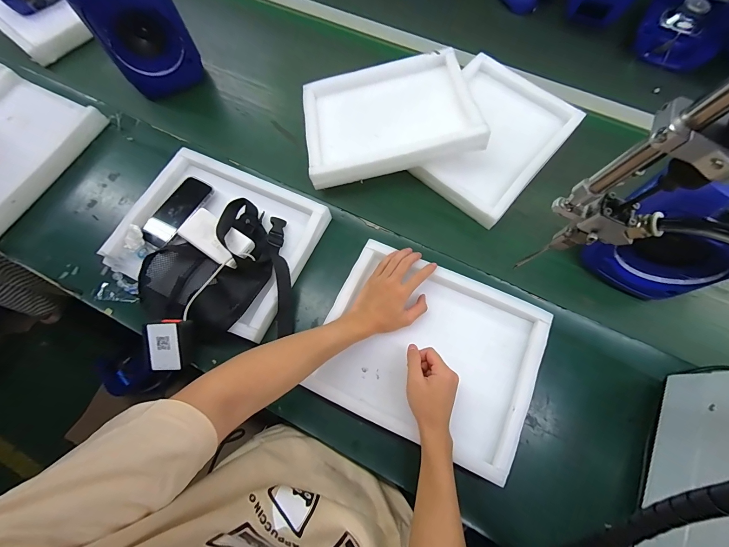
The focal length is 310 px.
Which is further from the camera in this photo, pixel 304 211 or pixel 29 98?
pixel 29 98

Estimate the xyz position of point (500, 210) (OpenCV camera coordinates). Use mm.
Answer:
(268, -124, 615)

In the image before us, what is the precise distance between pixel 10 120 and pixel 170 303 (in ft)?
2.13

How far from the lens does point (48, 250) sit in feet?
2.18

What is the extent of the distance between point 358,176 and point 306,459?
1.693 feet

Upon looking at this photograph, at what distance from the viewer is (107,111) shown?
2.406ft

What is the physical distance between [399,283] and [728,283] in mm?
647

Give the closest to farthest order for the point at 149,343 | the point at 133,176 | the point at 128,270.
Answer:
1. the point at 149,343
2. the point at 128,270
3. the point at 133,176

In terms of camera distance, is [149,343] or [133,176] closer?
[149,343]

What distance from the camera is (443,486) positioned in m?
0.42

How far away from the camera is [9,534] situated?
19.3 cm

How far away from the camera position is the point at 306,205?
615 mm

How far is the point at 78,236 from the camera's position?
67.3cm

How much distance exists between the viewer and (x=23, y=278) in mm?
1153

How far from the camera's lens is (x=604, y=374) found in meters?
0.55

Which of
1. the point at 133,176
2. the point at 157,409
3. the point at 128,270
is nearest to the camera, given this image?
the point at 157,409

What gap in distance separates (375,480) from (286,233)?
483mm

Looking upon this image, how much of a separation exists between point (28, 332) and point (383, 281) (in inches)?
66.89

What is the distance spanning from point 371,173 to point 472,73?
15.93 inches

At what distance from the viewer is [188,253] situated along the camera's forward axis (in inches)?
23.88

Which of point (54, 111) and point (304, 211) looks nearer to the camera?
point (304, 211)

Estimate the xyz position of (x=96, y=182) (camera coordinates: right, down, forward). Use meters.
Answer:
(-0.590, -0.200, 0.690)

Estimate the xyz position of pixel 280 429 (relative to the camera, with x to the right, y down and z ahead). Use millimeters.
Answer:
(-156, 291, 584)
